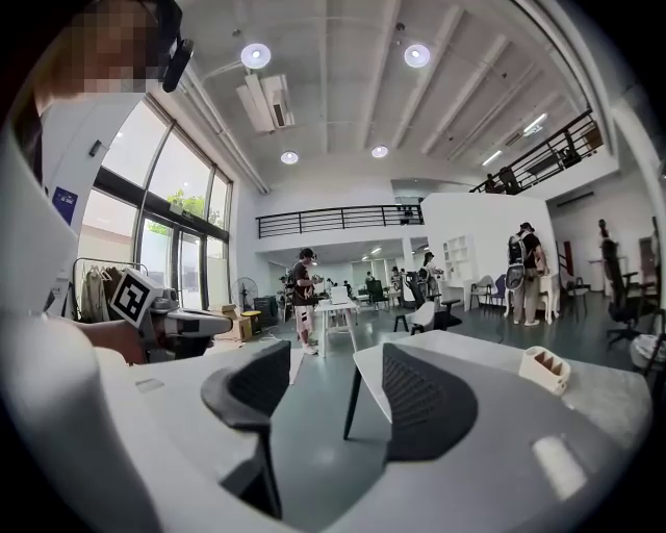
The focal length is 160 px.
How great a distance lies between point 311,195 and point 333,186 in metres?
0.926

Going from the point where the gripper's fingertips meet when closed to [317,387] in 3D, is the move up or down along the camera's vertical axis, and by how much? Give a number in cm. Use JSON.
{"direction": "down", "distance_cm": 133.6}

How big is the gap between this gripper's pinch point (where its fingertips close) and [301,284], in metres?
2.428

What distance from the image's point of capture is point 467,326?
2.399m

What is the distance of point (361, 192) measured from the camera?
5.823 metres

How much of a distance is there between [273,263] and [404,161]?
7641mm

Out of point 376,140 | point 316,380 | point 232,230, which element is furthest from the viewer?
point 376,140

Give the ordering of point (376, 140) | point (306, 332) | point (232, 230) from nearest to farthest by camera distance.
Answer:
point (306, 332) < point (232, 230) < point (376, 140)

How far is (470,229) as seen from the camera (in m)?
3.379

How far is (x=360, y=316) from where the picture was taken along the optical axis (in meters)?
4.821

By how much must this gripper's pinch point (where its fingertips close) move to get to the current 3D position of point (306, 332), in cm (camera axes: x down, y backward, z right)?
(107.2, -246.3, -47.1)

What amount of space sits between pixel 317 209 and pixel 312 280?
3864mm

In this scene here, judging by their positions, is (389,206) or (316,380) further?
(389,206)

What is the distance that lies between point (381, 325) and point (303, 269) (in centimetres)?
246.2

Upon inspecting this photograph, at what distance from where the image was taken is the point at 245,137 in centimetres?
410.6

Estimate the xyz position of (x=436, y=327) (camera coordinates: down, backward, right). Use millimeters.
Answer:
(803, -1810, 1364)

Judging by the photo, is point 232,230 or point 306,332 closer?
point 306,332

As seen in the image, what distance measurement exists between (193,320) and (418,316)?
200.7 centimetres

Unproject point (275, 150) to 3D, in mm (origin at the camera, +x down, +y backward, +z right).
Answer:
(-4512, -5048, -2276)

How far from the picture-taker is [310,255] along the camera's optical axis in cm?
266.8

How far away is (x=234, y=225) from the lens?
4212 mm

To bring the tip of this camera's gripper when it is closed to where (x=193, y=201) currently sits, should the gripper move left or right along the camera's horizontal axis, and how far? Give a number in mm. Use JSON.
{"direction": "left", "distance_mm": 3338}

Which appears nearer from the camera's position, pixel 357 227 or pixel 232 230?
pixel 232 230

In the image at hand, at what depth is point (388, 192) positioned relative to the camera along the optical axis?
5869 millimetres

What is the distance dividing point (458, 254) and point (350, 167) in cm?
519.8

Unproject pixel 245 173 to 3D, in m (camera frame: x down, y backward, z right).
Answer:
(-3.263, -4.561, -3.095)

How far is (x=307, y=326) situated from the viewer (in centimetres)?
254.0
